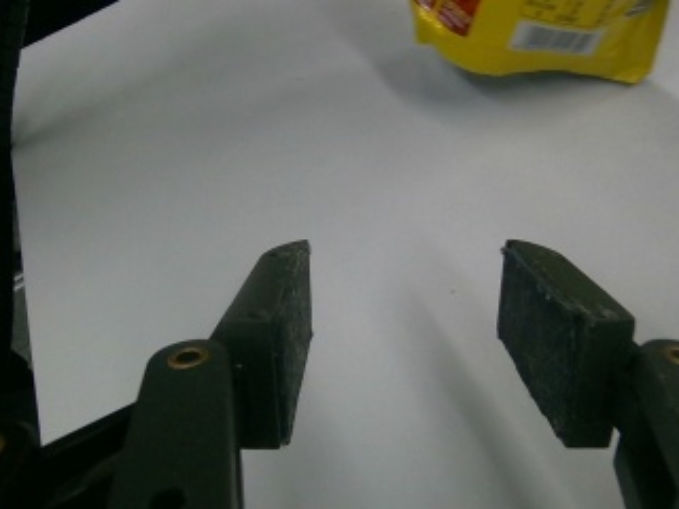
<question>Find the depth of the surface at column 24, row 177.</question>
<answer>26.5 centimeters</answer>
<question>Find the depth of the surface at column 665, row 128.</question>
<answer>17.1 centimeters</answer>
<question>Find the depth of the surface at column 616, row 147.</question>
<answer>17.2 centimeters</answer>
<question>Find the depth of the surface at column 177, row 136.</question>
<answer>24.8 centimeters</answer>
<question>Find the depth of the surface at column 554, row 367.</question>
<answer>7.4 centimeters</answer>
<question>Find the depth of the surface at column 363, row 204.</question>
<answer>19.1 centimeters</answer>
